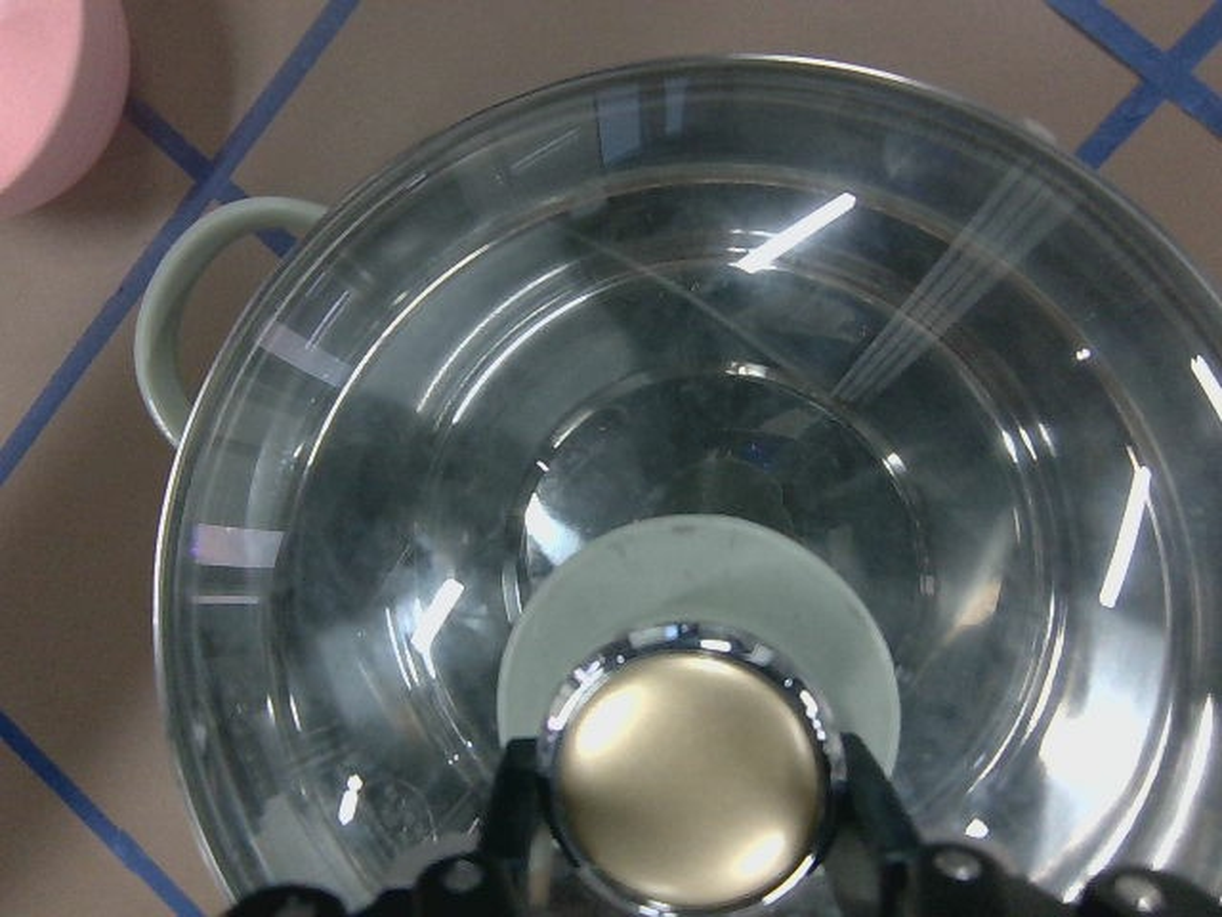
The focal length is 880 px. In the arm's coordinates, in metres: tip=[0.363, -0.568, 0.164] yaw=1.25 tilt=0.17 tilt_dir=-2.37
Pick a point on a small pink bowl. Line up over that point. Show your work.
Small pink bowl: at (83, 104)
Spot straight below the gripper: (682, 784)
Error right in the picture ≈ -0.207 m
Error up in the picture ≈ 0.178 m
Picture right, in the arm's axes = (cos(yaw), sin(yaw)) = (cos(1.25), sin(1.25)) = (0.315, 0.949)
Picture up, in the arm's axes = (-sin(yaw), cos(yaw)) = (-0.949, 0.315)
Move = error right × picture right + error up × picture up = -0.207 × (0.315, 0.949) + 0.178 × (-0.949, 0.315) = (-0.234, -0.140) m
New position = tip + move = (0.363, -0.568) + (-0.234, -0.140) = (0.129, -0.708) m
Distance to move = √((-0.234)² + (-0.140)²) = 0.273 m
Already lined up (within 0.02 m)? 0.273 ≥ 0.02, so no
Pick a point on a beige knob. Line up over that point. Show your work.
Beige knob: at (690, 778)
Spot straight below the gripper: (682, 784)
Error right in the picture ≈ 0.003 m
Error up in the picture ≈ 0.010 m
Picture right, in the arm's axes = (cos(yaw), sin(yaw)) = (cos(1.25), sin(1.25)) = (0.315, 0.949)
Picture up, in the arm's axes = (-sin(yaw), cos(yaw)) = (-0.949, 0.315)
Move = error right × picture right + error up × picture up = 0.003 × (0.315, 0.949) + 0.010 × (-0.949, 0.315) = (-0.009, 0.006) m
New position = tip + move = (0.363, -0.568) + (-0.009, 0.006) = (0.354, -0.562) m
Distance to move = √((-0.009)² + 0.006²) = 0.011 m
Already lined up (within 0.02 m)? 0.011 < 0.02, so yes
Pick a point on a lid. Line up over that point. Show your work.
Lid: at (795, 297)
Spot straight below the gripper: (682, 784)
Error right in the picture ≈ 0.024 m
Error up in the picture ≈ 0.101 m
Picture right, in the arm's axes = (cos(yaw), sin(yaw)) = (cos(1.25), sin(1.25)) = (0.315, 0.949)
Picture up, in the arm's axes = (-sin(yaw), cos(yaw)) = (-0.949, 0.315)
Move = error right × picture right + error up × picture up = 0.024 × (0.315, 0.949) + 0.101 × (-0.949, 0.315) = (-0.088, 0.055) m
New position = tip + move = (0.363, -0.568) + (-0.088, 0.055) = (0.275, -0.513) m
Distance to move = √((-0.088)² + 0.055²) = 0.104 m
Already lined up (within 0.02 m)? 0.104 ≥ 0.02, so no
